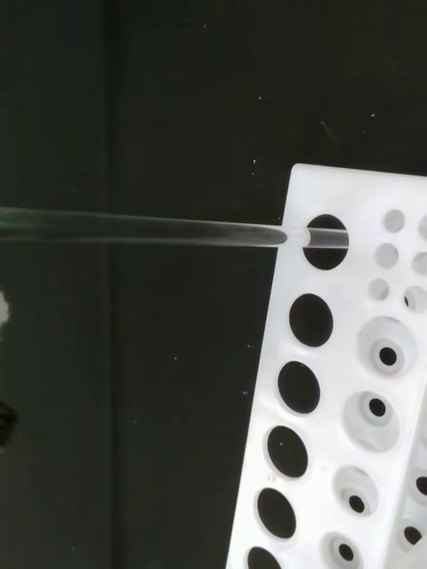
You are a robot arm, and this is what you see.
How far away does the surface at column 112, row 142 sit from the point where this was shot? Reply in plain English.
It's about 17.0 inches away.

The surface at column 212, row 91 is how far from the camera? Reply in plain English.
14.1 inches, roughly.

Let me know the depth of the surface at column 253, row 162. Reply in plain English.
The surface at column 253, row 162 sits about 13.4 inches away.

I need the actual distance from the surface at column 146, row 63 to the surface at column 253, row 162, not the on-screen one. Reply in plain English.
Around 5.0 inches, point to point.

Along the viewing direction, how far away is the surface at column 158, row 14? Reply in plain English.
It's 15.3 inches away.

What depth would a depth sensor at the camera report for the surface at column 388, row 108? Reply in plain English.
Looks like 11.0 inches.

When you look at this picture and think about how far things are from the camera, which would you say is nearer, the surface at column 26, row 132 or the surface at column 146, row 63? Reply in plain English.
The nearer one is the surface at column 146, row 63.

